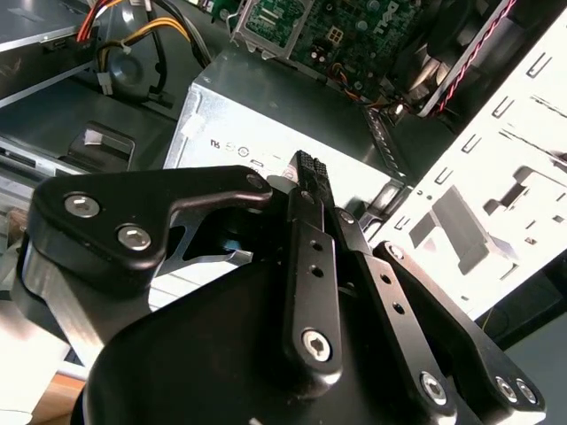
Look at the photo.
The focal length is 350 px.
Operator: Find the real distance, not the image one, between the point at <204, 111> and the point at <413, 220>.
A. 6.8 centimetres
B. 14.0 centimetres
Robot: B. 14.0 centimetres
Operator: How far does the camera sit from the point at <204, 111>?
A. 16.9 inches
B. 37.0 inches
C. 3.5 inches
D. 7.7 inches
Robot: D. 7.7 inches
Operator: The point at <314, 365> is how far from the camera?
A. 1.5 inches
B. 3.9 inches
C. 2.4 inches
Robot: C. 2.4 inches
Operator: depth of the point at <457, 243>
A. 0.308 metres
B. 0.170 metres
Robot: A. 0.308 metres
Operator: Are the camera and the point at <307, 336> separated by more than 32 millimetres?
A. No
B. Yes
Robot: B. Yes
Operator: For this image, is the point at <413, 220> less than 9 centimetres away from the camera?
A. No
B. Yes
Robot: A. No
